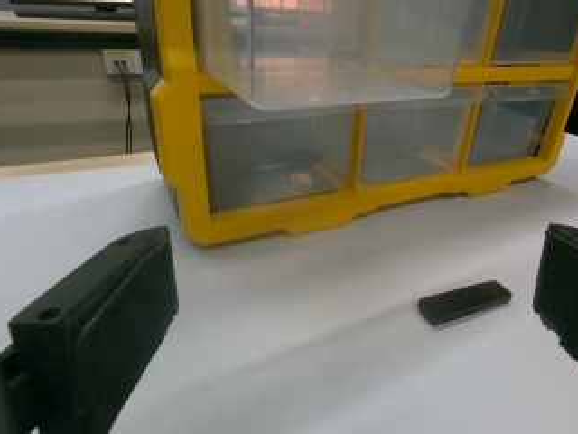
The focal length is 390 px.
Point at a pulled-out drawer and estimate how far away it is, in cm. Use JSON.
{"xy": [331, 55], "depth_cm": 17.9}
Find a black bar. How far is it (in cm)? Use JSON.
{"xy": [463, 302], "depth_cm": 23.8}
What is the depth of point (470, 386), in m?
0.20
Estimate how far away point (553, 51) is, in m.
0.37
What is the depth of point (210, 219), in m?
0.27
